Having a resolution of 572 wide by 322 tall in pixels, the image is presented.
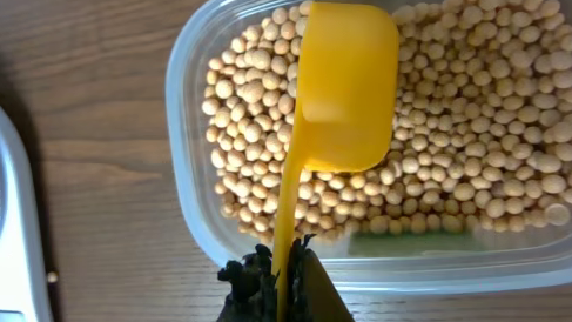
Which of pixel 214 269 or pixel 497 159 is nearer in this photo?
pixel 497 159

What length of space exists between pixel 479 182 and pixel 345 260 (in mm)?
59

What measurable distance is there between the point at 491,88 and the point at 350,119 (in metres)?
0.06

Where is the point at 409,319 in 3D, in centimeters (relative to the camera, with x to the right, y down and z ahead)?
(6.6, 8.4, 20.9)

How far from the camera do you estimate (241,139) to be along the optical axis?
0.510 ft

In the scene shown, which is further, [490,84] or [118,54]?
[118,54]

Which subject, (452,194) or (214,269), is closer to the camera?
(452,194)

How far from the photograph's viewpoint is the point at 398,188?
0.15 m

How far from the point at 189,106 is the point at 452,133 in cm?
10.3

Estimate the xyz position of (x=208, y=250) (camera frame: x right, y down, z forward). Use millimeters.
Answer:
(-31, 35, 150)

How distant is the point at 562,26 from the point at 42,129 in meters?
0.29

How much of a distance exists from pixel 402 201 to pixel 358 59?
63mm

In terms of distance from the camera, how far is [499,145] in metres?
0.14

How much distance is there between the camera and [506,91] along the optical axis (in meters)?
0.14

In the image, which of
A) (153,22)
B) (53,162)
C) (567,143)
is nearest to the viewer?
(567,143)

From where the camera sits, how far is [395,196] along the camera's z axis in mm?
153

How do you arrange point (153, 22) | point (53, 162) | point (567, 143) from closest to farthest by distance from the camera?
1. point (567, 143)
2. point (153, 22)
3. point (53, 162)

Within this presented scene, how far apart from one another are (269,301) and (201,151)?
9.1cm

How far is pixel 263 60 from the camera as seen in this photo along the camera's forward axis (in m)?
0.15

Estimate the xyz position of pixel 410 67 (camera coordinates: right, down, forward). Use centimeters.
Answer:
(4.9, -3.7, 15.0)

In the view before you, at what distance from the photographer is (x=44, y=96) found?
9.86 inches

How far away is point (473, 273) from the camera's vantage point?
0.13 metres

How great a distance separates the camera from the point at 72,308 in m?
0.26
